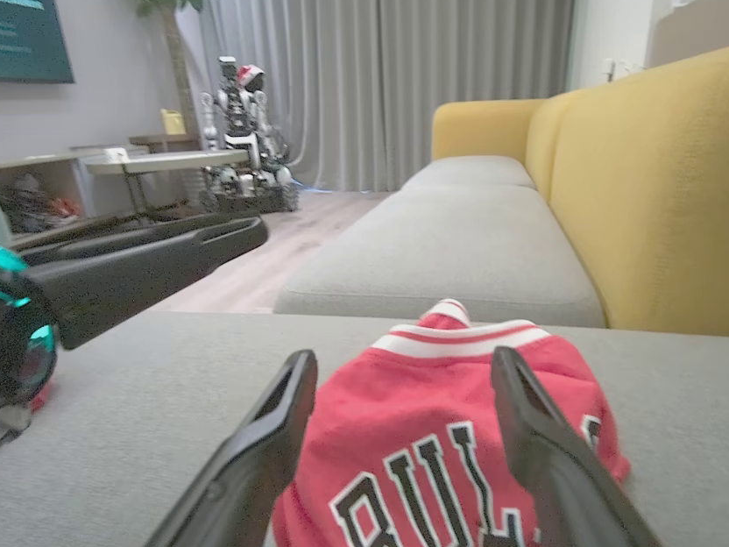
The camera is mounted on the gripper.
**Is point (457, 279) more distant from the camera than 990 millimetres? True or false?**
false

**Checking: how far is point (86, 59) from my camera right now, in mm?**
It's about 2571 millimetres away.

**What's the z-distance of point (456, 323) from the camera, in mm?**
224 millimetres, roughly.

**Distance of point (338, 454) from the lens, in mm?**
Somewhere near 185 millimetres.

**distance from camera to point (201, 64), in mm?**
Around 3265 millimetres.

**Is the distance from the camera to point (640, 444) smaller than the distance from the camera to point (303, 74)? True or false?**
true

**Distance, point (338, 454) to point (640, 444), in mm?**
It comes to 220 millimetres.

